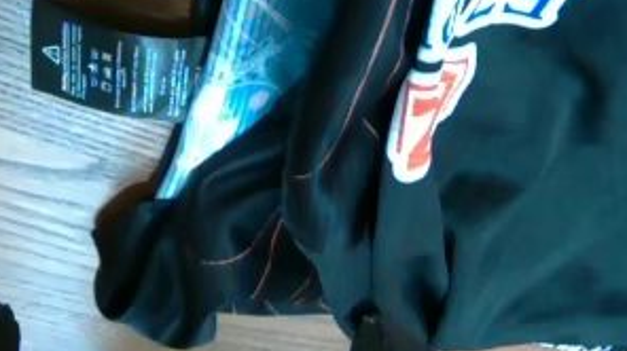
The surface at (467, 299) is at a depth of 20.2 centimetres.
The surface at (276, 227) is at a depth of 18.8 centimetres.
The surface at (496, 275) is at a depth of 20.3 centimetres.
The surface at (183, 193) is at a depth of 19.6 centimetres.
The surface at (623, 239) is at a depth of 20.8 centimetres.
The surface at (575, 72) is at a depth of 16.3 centimetres.
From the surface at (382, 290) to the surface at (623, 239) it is 7.4 centimetres.
